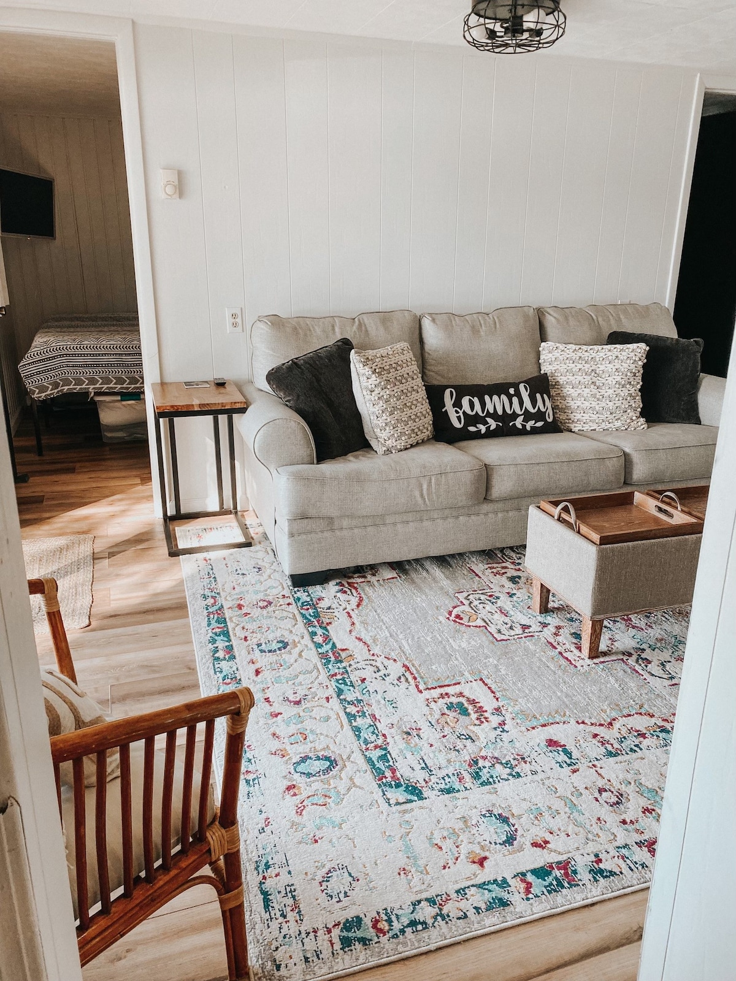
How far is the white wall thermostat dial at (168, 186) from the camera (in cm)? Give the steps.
Opposite edges: (168, 169), (170, 199)
Physical size ≈ 14.0 cm
Apparent size = √((170 - 168)² + (199 - 169)²) = 30 px
Focal length ≈ 750 px
Distance = focal length × physical size / apparent size = 750 × 14.0 / 30 = 350.0 cm
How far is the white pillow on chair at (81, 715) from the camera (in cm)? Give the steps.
Opposite edges: (57, 671), (87, 787)
Physical size ≈ 20.0 cm
Apparent size = √((87 - 57)² + (787 - 671)²) = 120 px
Distance = focal length × physical size / apparent size = 750 × 20.0 / 120 = 125.0 cm
